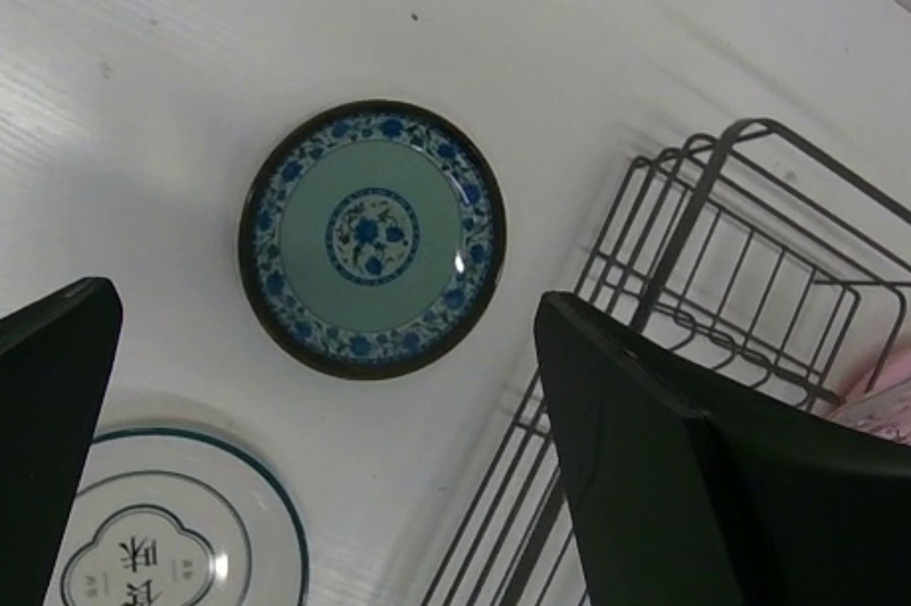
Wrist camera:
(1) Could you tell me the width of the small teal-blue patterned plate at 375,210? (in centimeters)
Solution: It's about 14.9 centimeters across.
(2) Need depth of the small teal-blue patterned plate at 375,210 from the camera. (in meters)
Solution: Its depth is about 0.427 meters.
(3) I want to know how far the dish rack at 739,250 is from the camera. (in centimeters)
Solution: Around 50.9 centimeters.
